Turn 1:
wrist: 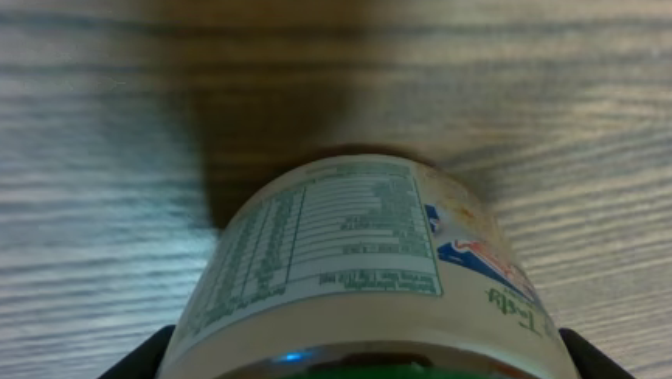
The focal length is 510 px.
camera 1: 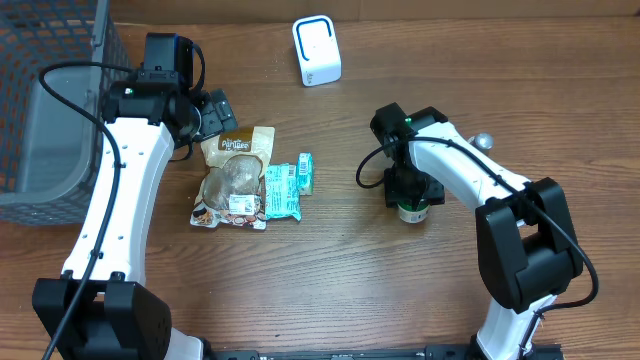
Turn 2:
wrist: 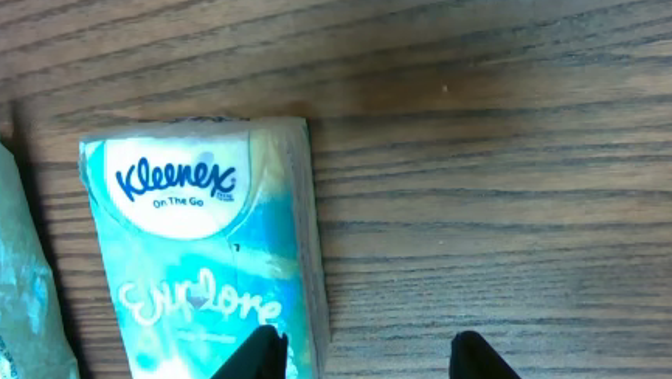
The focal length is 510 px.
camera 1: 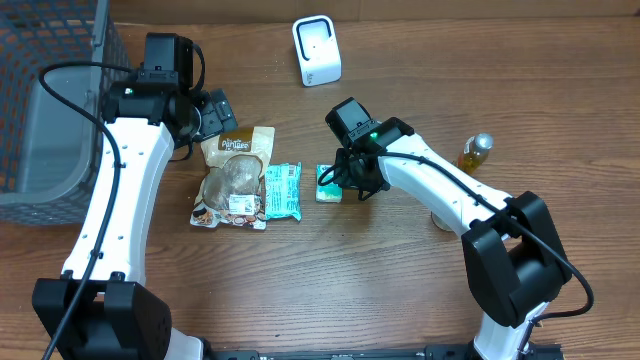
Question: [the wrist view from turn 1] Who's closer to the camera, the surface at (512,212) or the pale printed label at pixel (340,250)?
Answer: The pale printed label at pixel (340,250)

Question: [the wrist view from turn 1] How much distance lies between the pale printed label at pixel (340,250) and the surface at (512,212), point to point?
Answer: 65 mm

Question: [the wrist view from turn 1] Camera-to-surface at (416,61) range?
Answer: 102 mm

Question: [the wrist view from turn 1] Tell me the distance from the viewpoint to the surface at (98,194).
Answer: 110 mm

